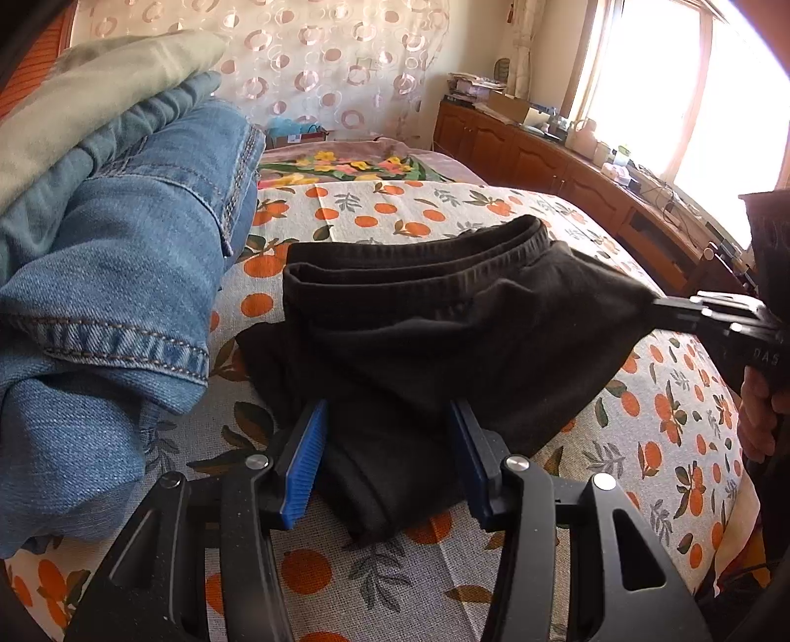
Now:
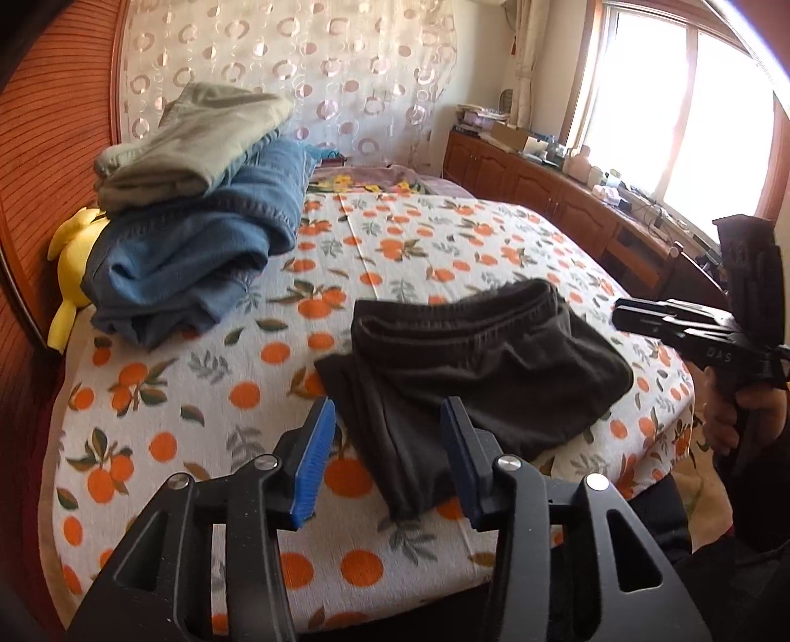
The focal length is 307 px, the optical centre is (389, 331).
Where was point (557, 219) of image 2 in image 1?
[565, 197]
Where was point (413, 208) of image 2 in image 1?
[430, 205]
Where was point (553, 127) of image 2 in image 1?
[555, 99]
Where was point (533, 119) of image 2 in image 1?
[533, 90]
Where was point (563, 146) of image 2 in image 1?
[566, 119]
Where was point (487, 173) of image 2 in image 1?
[483, 146]
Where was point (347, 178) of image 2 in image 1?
[330, 153]
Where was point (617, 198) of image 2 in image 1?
[628, 178]
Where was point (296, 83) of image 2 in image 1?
[272, 53]
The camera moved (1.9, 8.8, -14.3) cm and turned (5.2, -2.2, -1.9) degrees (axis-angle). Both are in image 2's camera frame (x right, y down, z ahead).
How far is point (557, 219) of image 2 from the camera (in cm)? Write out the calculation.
Match in image 1: (565, 197)
Lens distortion: too large to triangulate
Estimated depth: about 138.2 cm
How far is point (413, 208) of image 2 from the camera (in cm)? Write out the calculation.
Match in image 1: (430, 205)
Lens distortion: too large to triangulate
Estimated depth: about 43.0 cm
